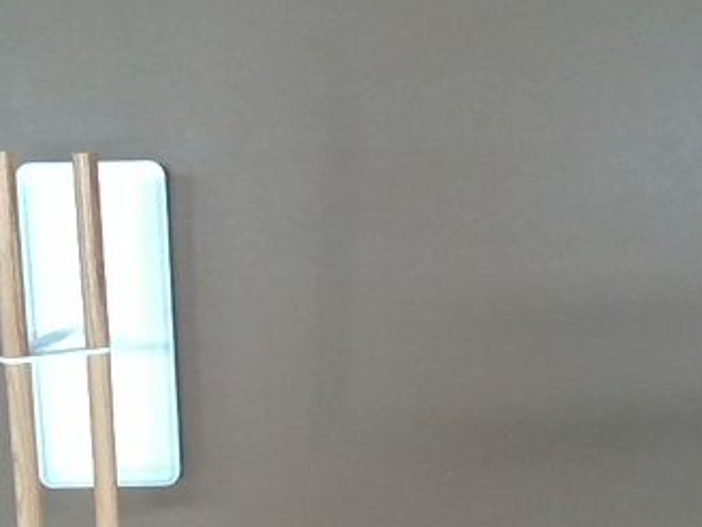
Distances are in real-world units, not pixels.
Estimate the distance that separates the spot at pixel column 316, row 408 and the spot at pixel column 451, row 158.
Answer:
0.211 metres
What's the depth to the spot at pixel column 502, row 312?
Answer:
0.626 metres
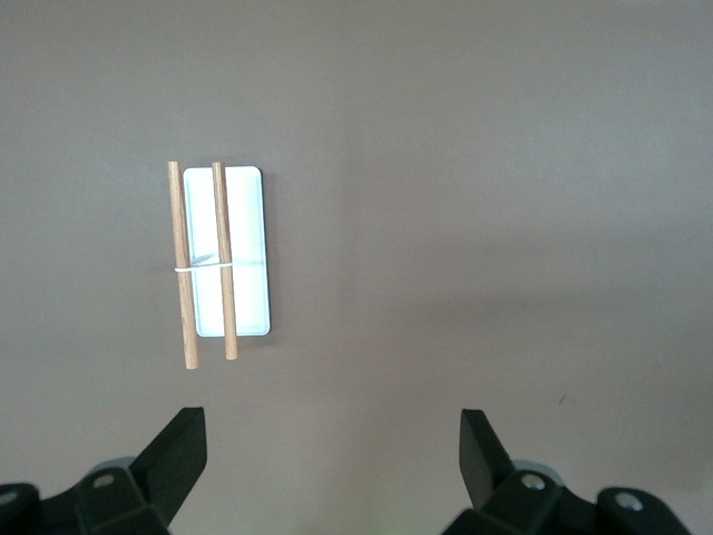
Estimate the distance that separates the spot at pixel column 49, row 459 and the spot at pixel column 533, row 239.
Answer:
0.805 metres
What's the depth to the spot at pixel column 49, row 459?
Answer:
0.657 metres
